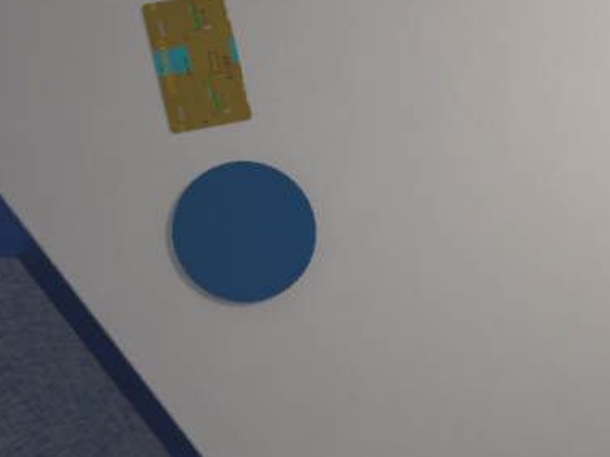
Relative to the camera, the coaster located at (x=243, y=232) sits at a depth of 38cm.
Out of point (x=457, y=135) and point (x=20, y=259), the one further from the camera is point (x=20, y=259).
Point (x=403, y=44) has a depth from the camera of 39cm.
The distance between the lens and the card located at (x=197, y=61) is 39cm.
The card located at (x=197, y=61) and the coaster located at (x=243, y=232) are 12cm apart.
